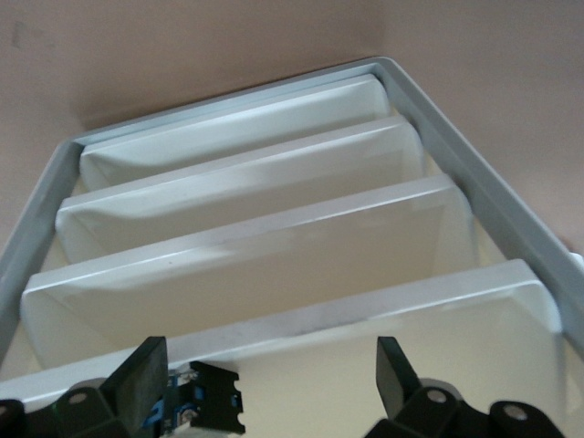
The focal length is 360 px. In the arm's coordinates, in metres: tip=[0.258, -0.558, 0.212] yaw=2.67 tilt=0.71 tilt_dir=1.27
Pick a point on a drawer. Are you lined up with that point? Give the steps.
Drawer: at (301, 347)
Spot straight below the gripper: (272, 356)
Error right in the image ≈ 0.013 m
Error up in the image ≈ 0.011 m
Image right, in the arm's axes = (cos(yaw), sin(yaw)) = (cos(2.67), sin(2.67)) = (-0.891, 0.454)
Image up, in the arm's axes = (-sin(yaw), cos(yaw)) = (-0.454, -0.891)
Move = error right · image right + error up · image up = 0.013 · (-0.891, 0.454) + 0.011 · (-0.454, -0.891) = (-0.017, -0.004) m
Target = tip + move = (0.258, -0.558) + (-0.017, -0.004) = (0.241, -0.562) m
Length of the move = √((-0.017)² + (-0.004)²) = 0.017 m
Lined up (within 0.02 m)? 0.017 < 0.02, so yes
